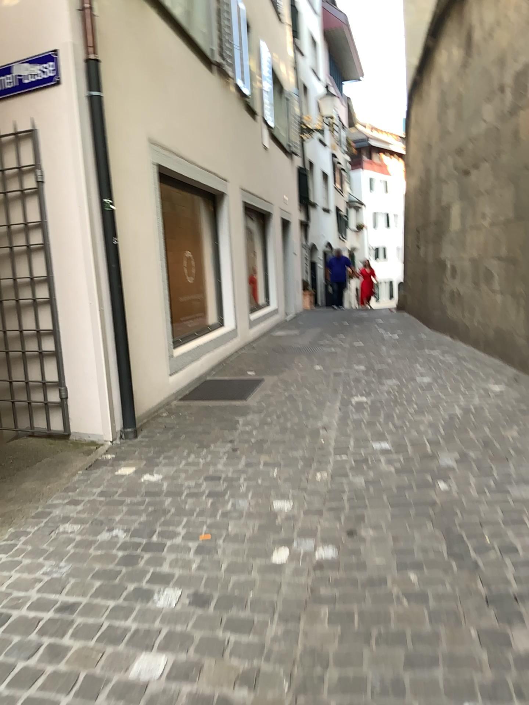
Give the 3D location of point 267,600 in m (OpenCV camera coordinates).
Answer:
(0.01, 0.93, 2.14)

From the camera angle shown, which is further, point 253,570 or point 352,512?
point 352,512

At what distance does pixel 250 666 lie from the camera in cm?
180

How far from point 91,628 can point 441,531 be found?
4.78ft

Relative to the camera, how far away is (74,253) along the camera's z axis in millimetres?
3947

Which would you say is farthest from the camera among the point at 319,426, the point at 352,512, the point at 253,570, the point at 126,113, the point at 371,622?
the point at 126,113

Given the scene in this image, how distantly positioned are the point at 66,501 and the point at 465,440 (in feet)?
7.71

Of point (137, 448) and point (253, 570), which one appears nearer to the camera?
point (253, 570)

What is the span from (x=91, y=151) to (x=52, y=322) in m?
1.19

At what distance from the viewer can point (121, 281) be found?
4168 millimetres

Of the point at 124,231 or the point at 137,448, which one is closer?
the point at 137,448

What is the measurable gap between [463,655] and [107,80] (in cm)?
389

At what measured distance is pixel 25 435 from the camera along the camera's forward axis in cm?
443

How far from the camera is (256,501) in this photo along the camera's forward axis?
299 cm

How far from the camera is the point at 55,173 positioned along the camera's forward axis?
12.8 feet

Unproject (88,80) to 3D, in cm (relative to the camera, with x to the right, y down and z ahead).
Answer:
(-115, -174, 385)

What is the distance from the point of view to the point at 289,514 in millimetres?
2816

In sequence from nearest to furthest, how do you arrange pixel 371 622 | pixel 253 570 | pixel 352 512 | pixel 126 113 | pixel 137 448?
1. pixel 371 622
2. pixel 253 570
3. pixel 352 512
4. pixel 137 448
5. pixel 126 113

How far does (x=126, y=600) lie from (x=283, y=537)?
750 millimetres

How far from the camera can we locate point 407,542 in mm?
2465

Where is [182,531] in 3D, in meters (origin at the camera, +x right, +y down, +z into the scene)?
(-0.37, 0.85, 2.67)

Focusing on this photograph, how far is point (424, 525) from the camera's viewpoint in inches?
102

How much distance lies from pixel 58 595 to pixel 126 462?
1492 mm
